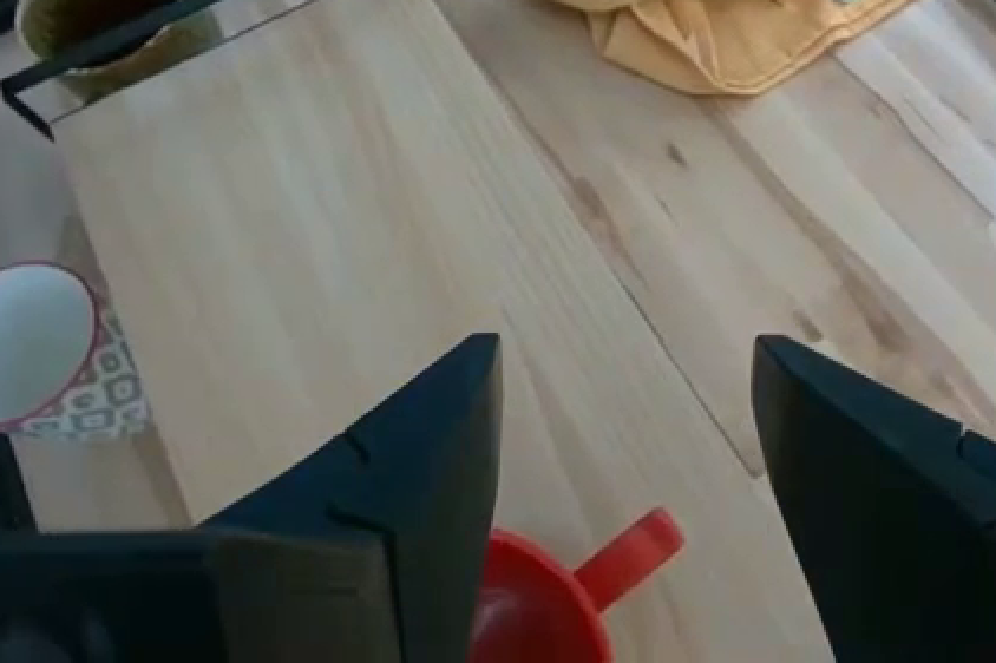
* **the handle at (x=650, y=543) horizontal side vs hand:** right
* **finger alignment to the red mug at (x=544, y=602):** 0.020 metres left; 0.115 metres down
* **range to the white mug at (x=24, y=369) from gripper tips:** 0.386 metres
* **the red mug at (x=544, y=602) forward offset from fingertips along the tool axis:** 0.068 metres
